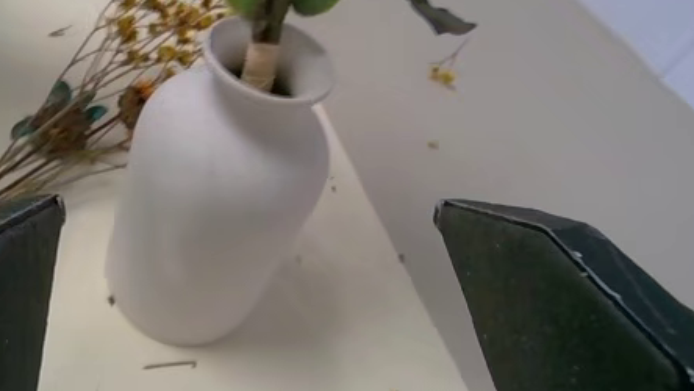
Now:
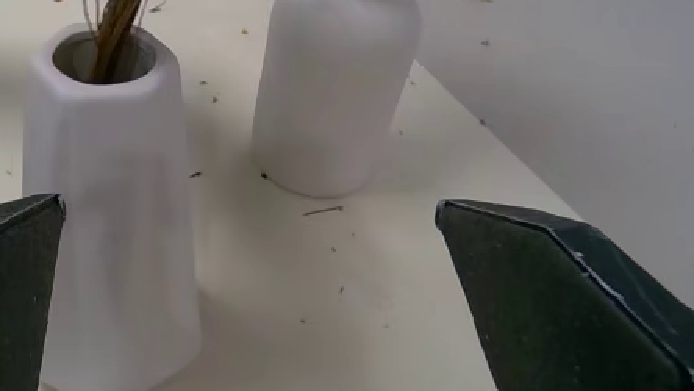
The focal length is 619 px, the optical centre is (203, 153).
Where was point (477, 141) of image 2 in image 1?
[387, 282]
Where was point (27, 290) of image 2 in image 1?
on the gripper
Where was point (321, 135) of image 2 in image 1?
[180, 282]
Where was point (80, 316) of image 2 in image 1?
out of view
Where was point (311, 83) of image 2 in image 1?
[173, 227]
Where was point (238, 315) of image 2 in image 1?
out of view
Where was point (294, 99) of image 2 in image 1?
[152, 236]
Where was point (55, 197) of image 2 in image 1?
on the gripper
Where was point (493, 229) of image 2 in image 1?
on the gripper
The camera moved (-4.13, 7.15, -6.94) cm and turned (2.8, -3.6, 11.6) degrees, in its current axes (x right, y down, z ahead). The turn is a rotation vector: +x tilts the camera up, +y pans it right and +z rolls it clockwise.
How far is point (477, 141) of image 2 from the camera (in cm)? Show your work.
Match in image 1: (387, 282)
Lens distortion: small
Without the rotation = (387, 282) rotated by (-2.8, 3.6, -11.6) degrees = (458, 272)
Disparity in y = 272 - 141 = 131 px
Pixels from centre = 272 - 153 = 119 px
Depth = (focal length * move down - pixels from centre * move ahead) / disparity = (619 * 7.15 - 119 * (-6.94)) / 131 = (4425.85 - (-825.86)) / 131 = 5251.71 / 131 = 40.1 cm
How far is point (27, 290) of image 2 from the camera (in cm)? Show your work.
Match in image 1: it moves with the camera, so can't triangulate
Depth: about 8.3 cm
